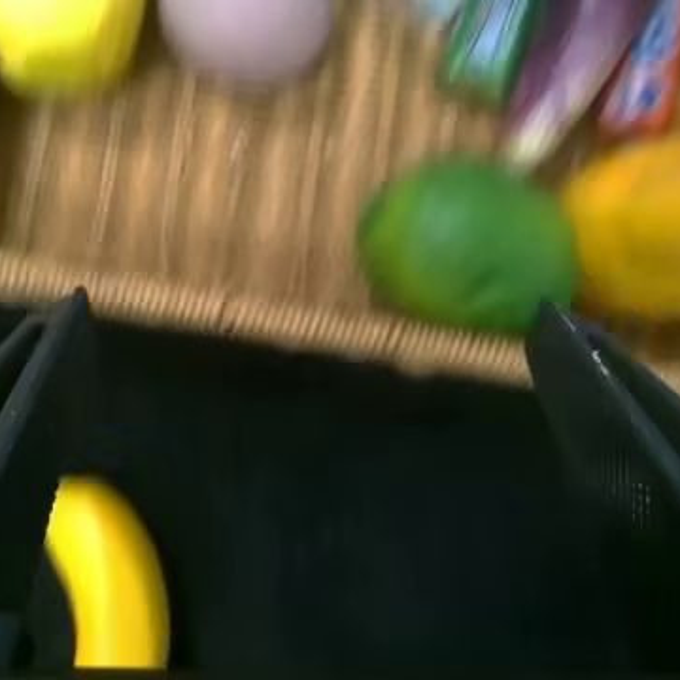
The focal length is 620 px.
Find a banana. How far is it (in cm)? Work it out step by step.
Position in the image: (99, 541)
Opposite edges: (65, 585), (157, 562)
Size in the image = sqrt((157 - 65)**2 + (585 - 562)**2) = 95 px
Real size ~ 3.6 cm
Depth = focal length * real size / size in the image = 620 * 3.6 / 95 = 23.5 cm
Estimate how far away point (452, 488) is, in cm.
26.1
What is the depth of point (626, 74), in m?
0.24
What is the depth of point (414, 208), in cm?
20.5
